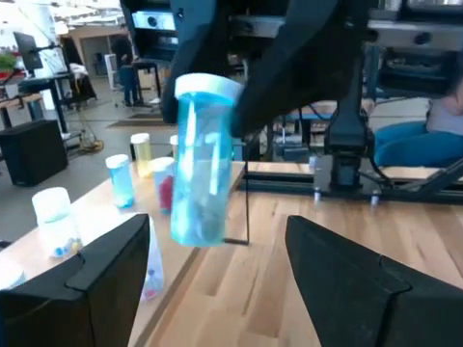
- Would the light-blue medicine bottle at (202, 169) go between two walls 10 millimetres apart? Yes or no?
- No.
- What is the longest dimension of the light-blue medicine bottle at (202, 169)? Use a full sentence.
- The longest measurement of the light-blue medicine bottle at (202, 169) is around 7 centimetres.
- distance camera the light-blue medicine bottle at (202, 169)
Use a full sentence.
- The light-blue medicine bottle at (202, 169) appears at a camera distance of 12 centimetres.
